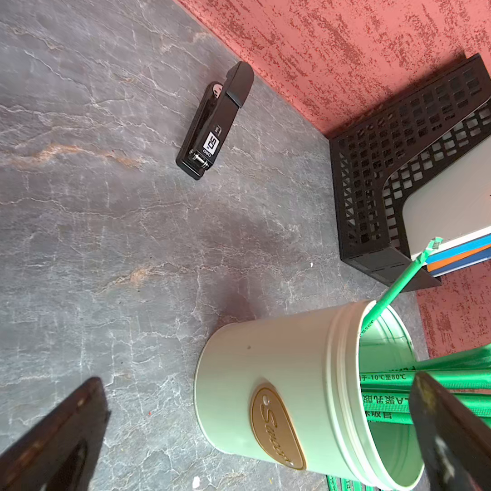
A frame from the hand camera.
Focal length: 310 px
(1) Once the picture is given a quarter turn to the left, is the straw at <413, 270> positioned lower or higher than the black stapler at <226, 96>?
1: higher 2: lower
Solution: 1: higher
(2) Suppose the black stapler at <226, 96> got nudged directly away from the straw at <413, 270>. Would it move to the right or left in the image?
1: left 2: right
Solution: 1: left
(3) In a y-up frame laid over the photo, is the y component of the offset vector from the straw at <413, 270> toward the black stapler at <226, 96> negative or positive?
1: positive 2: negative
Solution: 1: positive
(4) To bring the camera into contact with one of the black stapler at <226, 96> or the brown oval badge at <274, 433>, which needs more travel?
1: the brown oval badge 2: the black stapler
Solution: 2: the black stapler
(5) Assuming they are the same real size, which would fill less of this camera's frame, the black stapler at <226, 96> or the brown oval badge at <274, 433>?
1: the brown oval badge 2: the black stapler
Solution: 2: the black stapler
